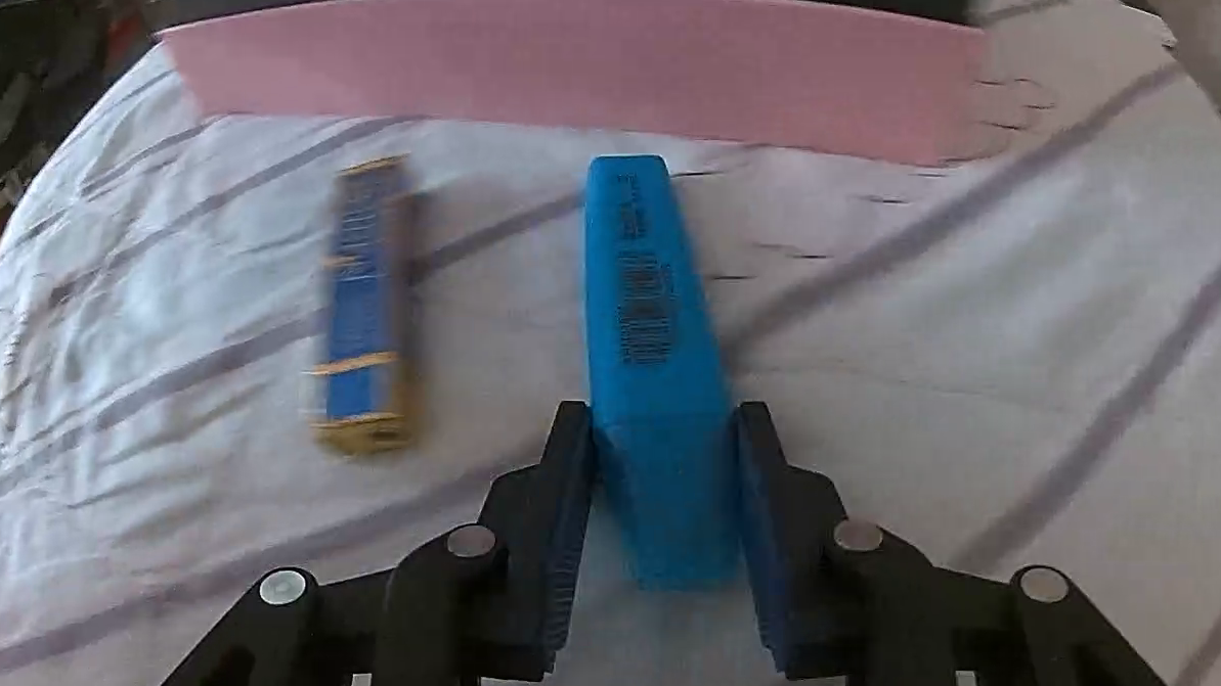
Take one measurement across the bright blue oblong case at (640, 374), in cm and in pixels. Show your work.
Physical span: about 2.4 cm
Edge pixels: (588, 385), (720, 359)
Apparent span = sqrt((720 - 588)^2 + (385 - 359)^2) = 135 px
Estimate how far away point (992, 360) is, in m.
0.124
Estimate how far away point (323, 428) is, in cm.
11.3
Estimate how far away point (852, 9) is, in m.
0.133
